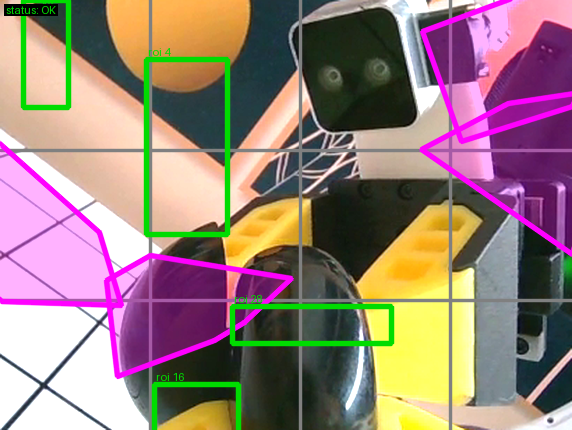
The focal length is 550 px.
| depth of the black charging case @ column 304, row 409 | 70 millimeters |
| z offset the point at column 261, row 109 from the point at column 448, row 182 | 518 millimeters |
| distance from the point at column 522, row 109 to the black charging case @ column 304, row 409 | 201 millimeters |
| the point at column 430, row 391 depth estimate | 127 millimeters |
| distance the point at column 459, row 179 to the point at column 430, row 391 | 80 millimeters |
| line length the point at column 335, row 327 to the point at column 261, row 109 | 640 millimeters |
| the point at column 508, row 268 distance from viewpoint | 145 millimeters |
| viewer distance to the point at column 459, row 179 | 183 millimeters |
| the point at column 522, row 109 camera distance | 231 millimeters |
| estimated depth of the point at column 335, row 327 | 76 millimeters |
